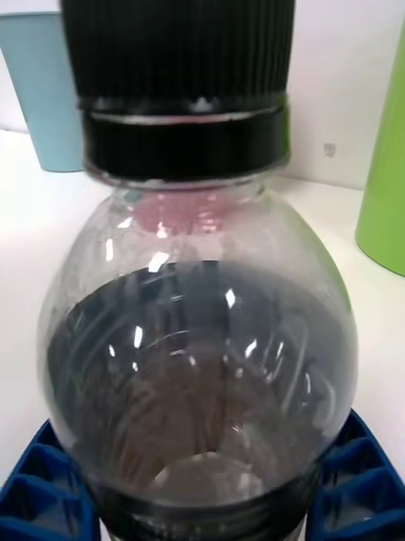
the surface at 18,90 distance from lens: 521 mm.
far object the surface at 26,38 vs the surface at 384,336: The surface at 26,38.
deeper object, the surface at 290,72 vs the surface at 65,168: The surface at 65,168.
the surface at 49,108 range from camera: 519 mm.
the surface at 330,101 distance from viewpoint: 435 mm.
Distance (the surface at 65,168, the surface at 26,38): 187 mm.
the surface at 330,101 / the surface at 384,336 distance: 341 mm.
